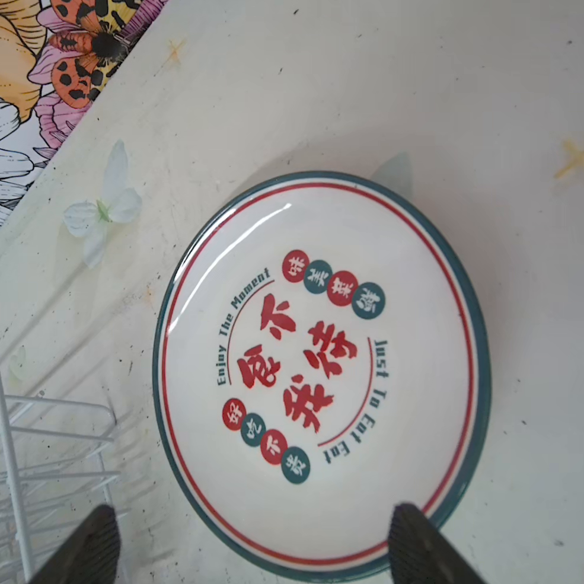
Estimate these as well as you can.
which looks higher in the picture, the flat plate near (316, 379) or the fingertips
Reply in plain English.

In the picture, the flat plate near (316, 379) appears higher than the fingertips.

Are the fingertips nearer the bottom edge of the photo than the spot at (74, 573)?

No.

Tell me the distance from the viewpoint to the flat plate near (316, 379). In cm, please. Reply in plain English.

Depth: 22.4 centimetres.

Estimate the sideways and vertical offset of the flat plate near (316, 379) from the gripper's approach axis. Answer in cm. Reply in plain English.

Move 3.8 centimetres right and 5.1 centimetres down.

